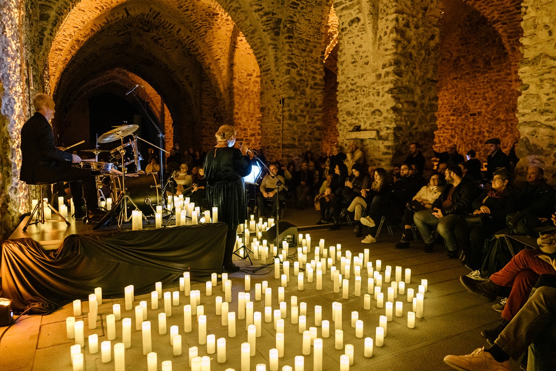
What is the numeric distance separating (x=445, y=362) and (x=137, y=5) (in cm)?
1447

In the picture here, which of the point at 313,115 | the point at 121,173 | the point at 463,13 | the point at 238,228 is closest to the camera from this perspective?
the point at 121,173

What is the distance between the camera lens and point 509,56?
1148cm

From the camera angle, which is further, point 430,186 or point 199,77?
point 199,77

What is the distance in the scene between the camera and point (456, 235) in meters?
4.48

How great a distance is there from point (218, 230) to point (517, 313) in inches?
117

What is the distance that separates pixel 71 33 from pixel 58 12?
168 inches

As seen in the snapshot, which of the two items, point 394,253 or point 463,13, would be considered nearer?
point 394,253

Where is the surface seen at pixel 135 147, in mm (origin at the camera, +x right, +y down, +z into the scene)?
(-2008, -530, 5344)

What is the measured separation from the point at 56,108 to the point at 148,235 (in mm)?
15436

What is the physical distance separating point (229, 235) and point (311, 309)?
1.46 meters

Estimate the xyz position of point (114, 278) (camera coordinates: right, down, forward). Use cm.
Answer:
(-167, 95, 386)

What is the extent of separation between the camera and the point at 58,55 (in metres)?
12.7

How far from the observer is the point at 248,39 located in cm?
1073

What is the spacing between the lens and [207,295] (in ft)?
12.5

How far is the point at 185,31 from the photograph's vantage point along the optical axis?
14070 millimetres

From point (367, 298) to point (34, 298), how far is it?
10.0 feet

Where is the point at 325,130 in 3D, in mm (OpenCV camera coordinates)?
(2287, -2650, 18391)

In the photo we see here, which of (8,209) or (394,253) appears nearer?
(8,209)

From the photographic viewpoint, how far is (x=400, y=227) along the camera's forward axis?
6324 mm

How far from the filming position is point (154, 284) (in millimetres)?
4090

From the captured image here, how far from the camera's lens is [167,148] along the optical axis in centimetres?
2108

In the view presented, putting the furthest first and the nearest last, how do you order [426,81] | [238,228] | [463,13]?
[463,13], [426,81], [238,228]
